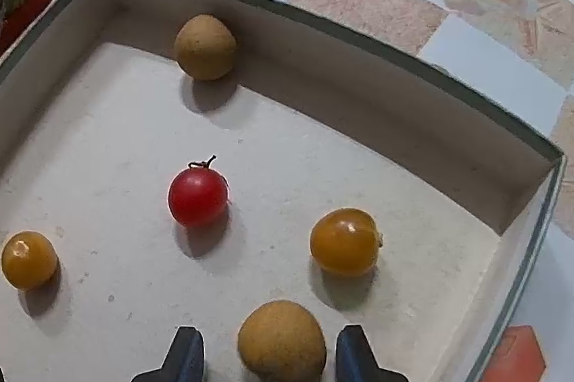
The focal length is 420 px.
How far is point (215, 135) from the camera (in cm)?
15.5
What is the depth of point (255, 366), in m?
0.115
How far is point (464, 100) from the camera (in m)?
0.117
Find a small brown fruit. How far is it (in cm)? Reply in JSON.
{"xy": [204, 49], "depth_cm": 14.4}
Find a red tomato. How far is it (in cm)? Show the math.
Pixel: (197, 192)
Edge pixels: (170, 208), (224, 180)
Apparent span = √((224 - 170)² + (208 - 180)²) = 61 px
True span ≈ 2.0 cm
Distance from the camera = focal length × true span / apparent span = 420 × 2.0 / 61 = 13.8 cm
